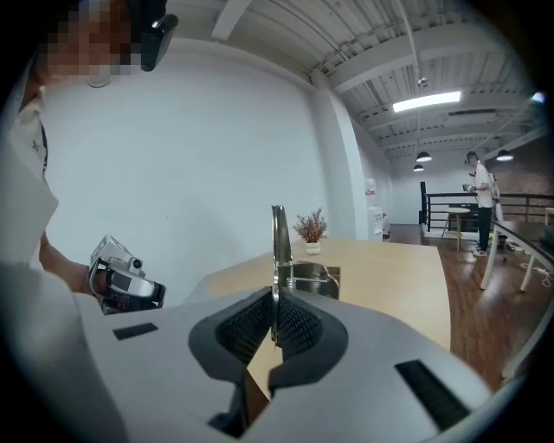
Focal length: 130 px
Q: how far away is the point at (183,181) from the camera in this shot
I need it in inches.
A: 24.5 inches
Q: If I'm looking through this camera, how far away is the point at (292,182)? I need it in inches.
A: 41.4 inches
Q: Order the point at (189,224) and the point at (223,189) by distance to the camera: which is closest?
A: the point at (189,224)
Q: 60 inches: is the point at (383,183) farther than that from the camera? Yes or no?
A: yes
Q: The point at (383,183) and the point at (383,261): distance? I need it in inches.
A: 142.7 inches
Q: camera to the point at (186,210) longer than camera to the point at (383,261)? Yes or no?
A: yes
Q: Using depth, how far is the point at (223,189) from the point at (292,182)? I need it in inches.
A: 21.9 inches
